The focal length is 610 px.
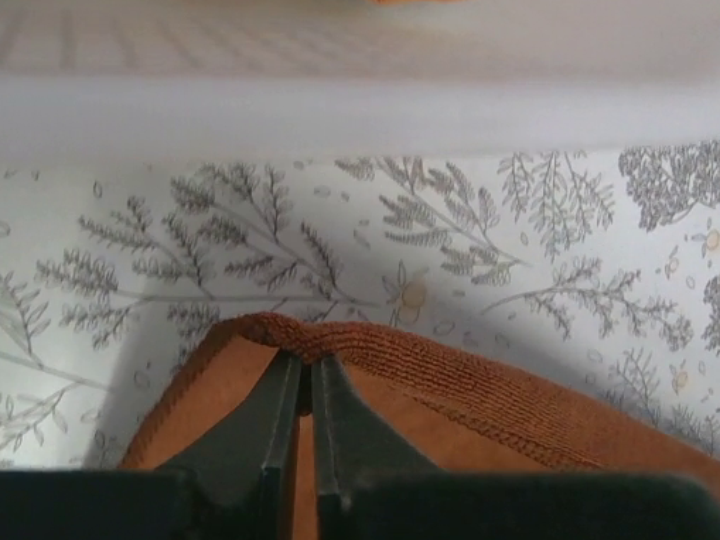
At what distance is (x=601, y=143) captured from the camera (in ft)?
0.418

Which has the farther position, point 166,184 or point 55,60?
point 166,184

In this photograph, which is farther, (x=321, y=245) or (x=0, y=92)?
(x=321, y=245)

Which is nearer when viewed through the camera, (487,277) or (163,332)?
(163,332)

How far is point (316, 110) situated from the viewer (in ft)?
0.329

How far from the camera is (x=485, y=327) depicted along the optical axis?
0.856 feet

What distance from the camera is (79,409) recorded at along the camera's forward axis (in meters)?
0.198

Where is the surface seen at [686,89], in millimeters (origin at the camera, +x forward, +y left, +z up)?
(134, -69, 38)

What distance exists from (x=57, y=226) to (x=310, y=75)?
0.118 metres

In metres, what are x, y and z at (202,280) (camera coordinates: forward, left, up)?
(0.206, 0.054, -0.004)

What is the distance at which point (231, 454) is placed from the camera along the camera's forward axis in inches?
3.22

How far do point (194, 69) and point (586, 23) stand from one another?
0.366 feet

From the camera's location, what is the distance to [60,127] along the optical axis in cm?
8.5

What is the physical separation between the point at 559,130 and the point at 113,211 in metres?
0.135

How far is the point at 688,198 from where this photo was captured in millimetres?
293

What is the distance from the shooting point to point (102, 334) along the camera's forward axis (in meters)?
0.196

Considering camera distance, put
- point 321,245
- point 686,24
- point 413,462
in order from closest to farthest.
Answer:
1. point 413,462
2. point 686,24
3. point 321,245

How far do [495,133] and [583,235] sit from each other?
17.2cm

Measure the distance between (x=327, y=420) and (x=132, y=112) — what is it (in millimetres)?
56

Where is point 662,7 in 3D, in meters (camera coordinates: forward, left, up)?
(0.153, -0.073, 0.064)

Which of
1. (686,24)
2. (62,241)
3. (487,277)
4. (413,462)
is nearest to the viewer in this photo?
(413,462)

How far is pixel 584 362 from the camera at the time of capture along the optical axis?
0.290 metres

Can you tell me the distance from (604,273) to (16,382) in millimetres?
242
